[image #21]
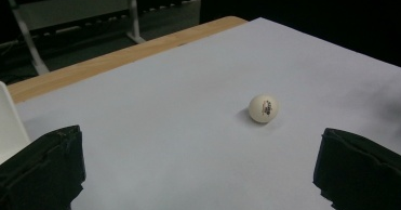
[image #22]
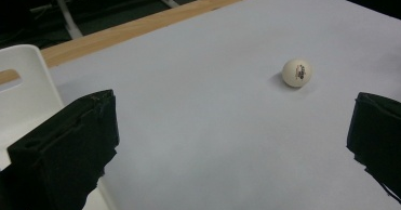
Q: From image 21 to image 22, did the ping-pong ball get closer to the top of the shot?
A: yes
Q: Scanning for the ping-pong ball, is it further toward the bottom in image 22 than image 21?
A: no
